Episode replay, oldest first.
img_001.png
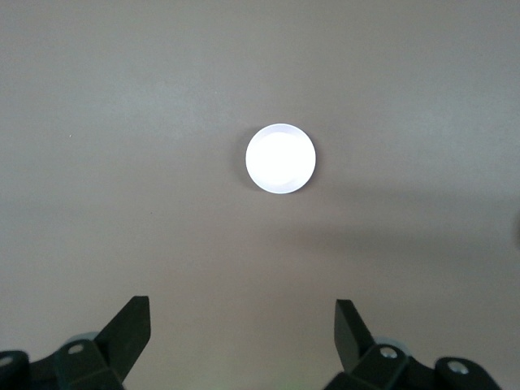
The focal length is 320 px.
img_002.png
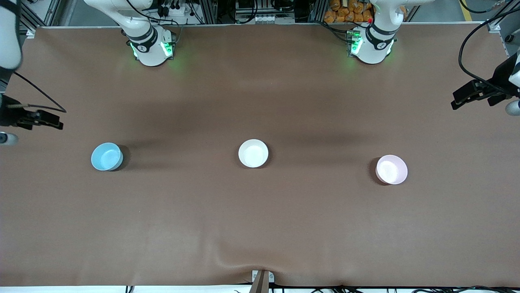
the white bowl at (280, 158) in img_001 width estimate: 4.9 inches
